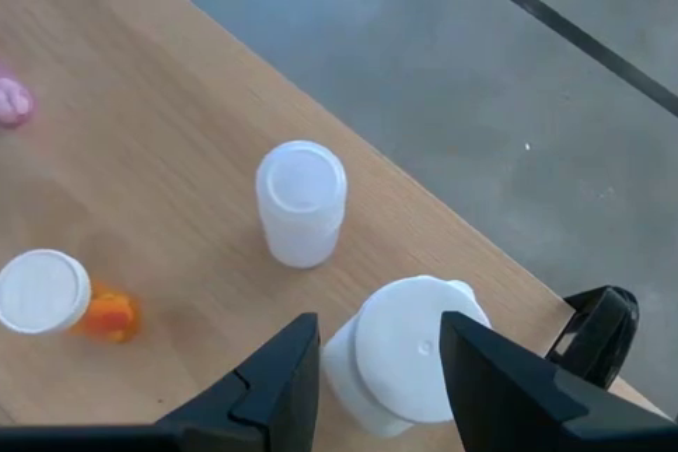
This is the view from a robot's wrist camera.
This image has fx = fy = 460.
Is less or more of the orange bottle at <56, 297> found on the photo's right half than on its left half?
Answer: less
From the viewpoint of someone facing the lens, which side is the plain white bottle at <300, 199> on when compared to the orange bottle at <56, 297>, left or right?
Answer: left
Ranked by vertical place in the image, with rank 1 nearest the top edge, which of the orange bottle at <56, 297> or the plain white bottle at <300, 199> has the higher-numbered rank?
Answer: the orange bottle
